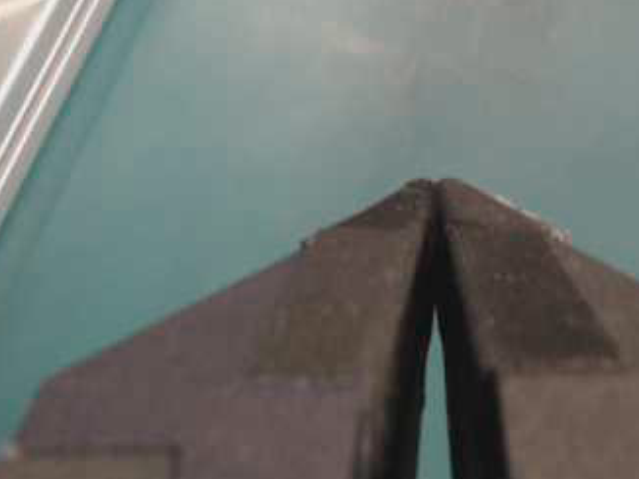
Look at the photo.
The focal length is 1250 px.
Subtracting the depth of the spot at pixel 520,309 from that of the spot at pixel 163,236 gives 182 mm.
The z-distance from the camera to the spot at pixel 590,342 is 86 mm.
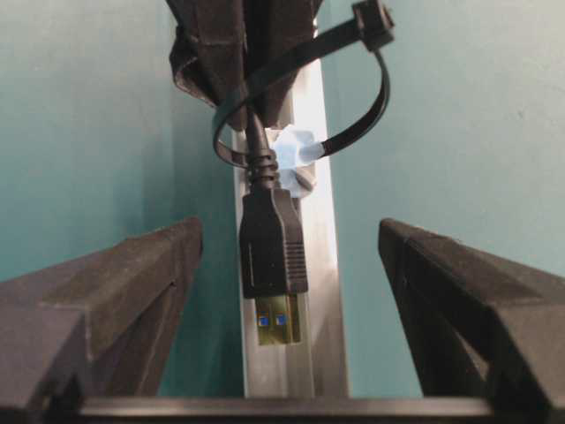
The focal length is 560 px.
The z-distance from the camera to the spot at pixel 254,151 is 148 mm.
